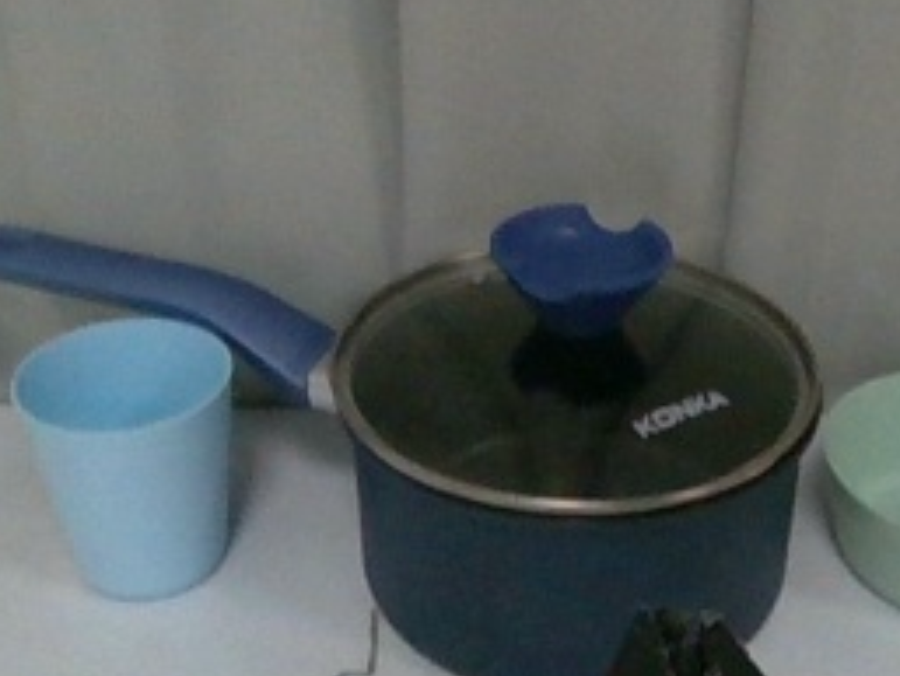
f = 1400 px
Find the true width of the light blue cup at <127, 397>. (in millimetres) Format: JSON
Answer: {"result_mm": 63}
How far into the scene is the light blue cup at <127, 397>, counting from the camera, in millimetres? Format: JSON
Answer: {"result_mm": 522}
